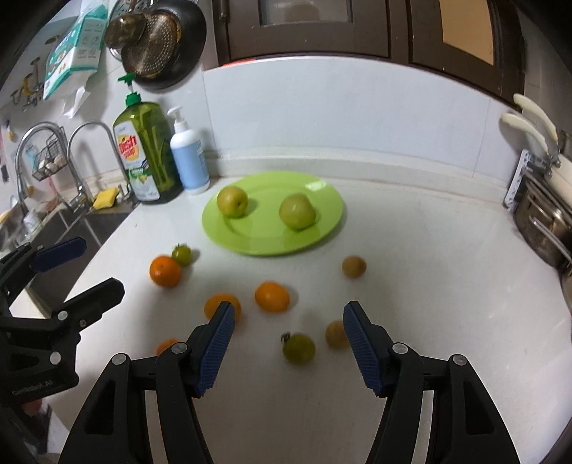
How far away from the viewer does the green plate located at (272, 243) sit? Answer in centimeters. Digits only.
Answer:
28.6
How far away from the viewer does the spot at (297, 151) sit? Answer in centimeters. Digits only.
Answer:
41.8
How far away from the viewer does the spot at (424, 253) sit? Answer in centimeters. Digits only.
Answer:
27.1
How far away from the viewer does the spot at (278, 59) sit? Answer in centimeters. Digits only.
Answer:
29.2
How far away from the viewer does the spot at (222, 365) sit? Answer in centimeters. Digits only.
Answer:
18.4
